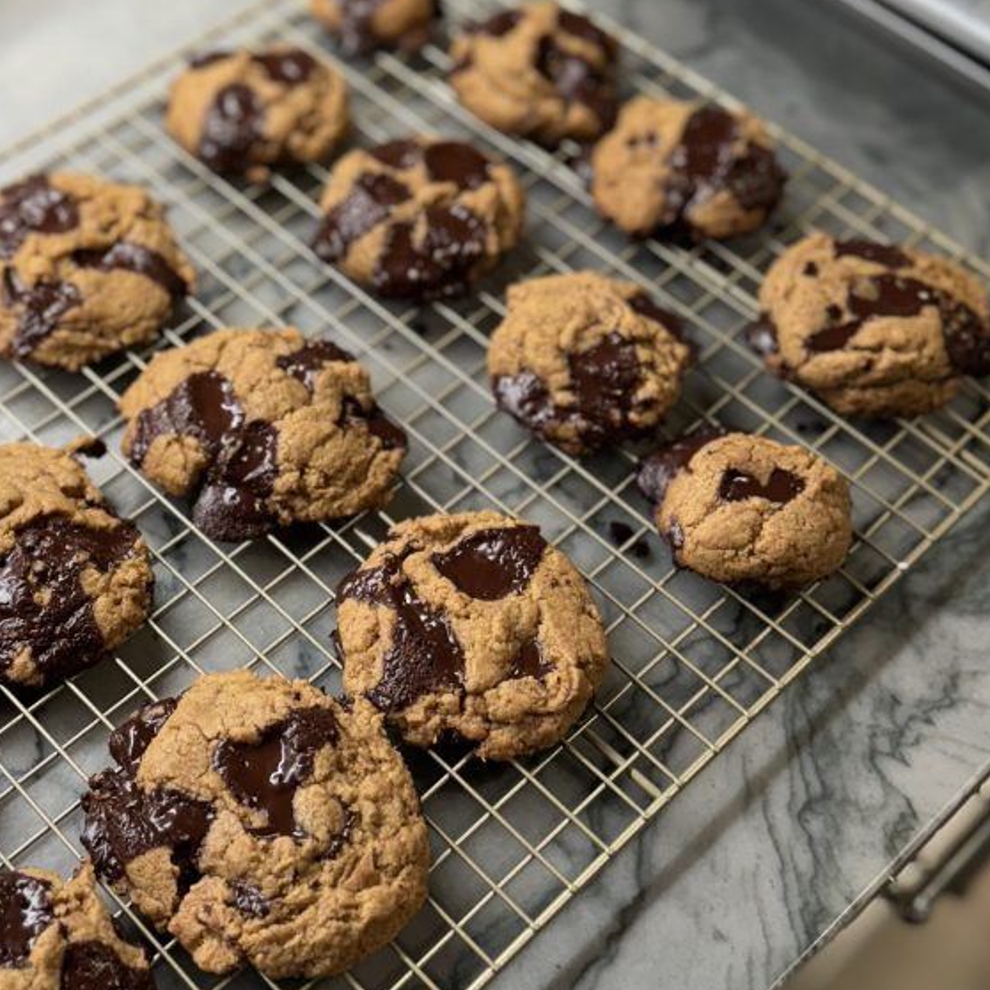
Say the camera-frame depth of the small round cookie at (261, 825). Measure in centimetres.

54.7

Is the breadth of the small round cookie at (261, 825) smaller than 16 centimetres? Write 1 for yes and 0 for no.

1

